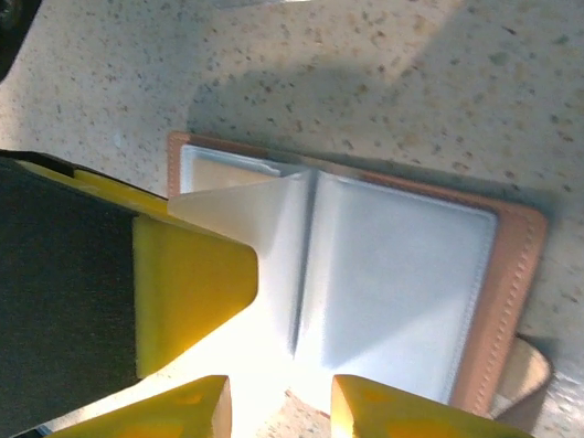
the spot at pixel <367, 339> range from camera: 15.9 cm
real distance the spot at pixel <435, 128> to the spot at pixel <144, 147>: 15.1 cm
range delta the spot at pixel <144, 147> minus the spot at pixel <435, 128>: 8.7 cm
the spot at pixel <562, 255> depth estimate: 12.4 cm
